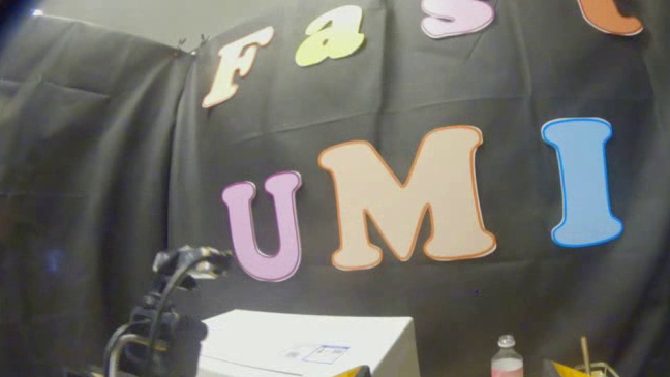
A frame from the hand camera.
How far does the camera sit from pixel 316,346?
A. 0.805 metres
B. 0.442 metres
C. 0.242 metres
B.
Please give distance of pixel 621,118 from pixel 557,121.
A. 0.083 metres
B. 0.045 metres
C. 0.153 metres
C.
Along the viewing direction, how far away is pixel 268,22?
A. 0.660 metres
B. 1.103 metres
B.
Tell me how far into the scene pixel 621,118 sits, measured from the camera.
A. 0.490 metres
B. 0.144 metres
C. 0.217 metres
D. 0.326 metres
A.
Between pixel 316,346 and pixel 604,46, how far is it?
A. 0.919 metres
B. 1.977 metres
C. 4.255 metres
A.
What's the z-distance of pixel 501,342 from the camera?
A. 0.089 metres
B. 0.154 metres
C. 0.464 metres
D. 0.267 metres
C.
